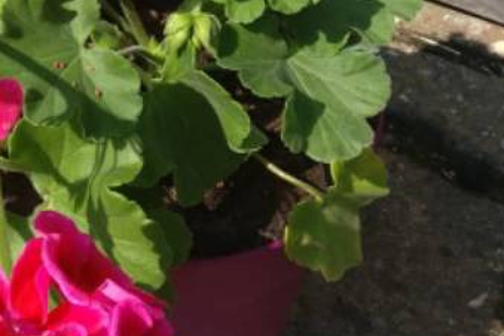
Measured from the camera, the green leaf at (309, 88) is 0.94 meters away.
From the pink plastic plant pot at (231, 323) to the green leaf at (309, 88) it is 0.15 meters.
The estimated length of the green leaf at (309, 88) is 0.08 meters.
